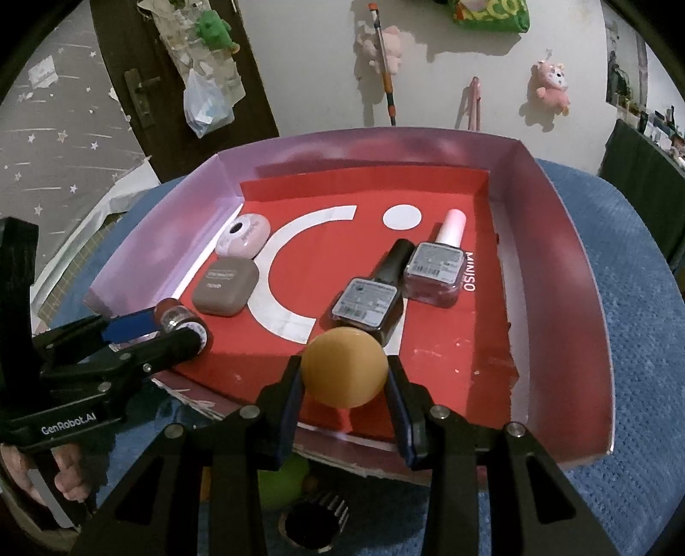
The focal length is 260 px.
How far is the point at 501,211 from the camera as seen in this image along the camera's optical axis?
0.19 meters

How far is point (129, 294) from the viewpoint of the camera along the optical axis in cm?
18.4

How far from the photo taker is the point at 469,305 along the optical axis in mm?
148

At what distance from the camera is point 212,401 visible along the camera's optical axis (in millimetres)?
116

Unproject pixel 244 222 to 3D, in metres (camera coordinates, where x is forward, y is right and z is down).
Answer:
(0.212, -0.087, -0.065)

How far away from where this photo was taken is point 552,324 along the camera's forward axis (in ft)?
0.32

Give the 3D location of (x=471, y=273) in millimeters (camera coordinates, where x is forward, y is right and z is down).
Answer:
(161, 86, -16)

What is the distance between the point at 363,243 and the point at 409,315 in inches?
2.99

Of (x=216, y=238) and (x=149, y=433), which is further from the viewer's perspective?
(x=216, y=238)

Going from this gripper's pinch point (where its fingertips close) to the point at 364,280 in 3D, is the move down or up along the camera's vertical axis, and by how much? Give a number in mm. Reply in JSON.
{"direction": "up", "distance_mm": 46}

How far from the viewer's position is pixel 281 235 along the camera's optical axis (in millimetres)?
228

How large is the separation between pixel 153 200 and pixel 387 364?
57.5 centimetres

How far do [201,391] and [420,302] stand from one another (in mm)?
146

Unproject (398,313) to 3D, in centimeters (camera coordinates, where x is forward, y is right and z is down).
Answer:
(14.6, 3.1, 0.9)

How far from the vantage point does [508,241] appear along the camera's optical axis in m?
0.17

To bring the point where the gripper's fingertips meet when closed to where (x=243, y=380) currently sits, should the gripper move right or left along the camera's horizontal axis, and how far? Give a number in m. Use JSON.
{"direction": "left", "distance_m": 0.063}

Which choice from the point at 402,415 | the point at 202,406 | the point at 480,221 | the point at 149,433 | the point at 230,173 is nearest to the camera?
the point at 402,415

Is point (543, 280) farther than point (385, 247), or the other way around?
point (385, 247)

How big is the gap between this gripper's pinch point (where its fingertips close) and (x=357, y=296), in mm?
41

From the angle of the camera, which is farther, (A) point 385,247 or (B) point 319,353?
(A) point 385,247

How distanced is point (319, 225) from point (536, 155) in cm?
133.3

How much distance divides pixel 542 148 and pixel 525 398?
1.38m

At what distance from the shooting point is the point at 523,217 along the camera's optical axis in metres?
0.15

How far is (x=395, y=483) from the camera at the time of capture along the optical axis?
0.10 metres

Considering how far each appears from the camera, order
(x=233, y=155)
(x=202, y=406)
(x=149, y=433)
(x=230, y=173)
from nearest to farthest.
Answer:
1. (x=202, y=406)
2. (x=149, y=433)
3. (x=233, y=155)
4. (x=230, y=173)

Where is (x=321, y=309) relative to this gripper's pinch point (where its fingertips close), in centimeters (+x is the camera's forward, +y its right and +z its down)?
(4.3, -1.5, -2.8)

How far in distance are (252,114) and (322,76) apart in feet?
1.32
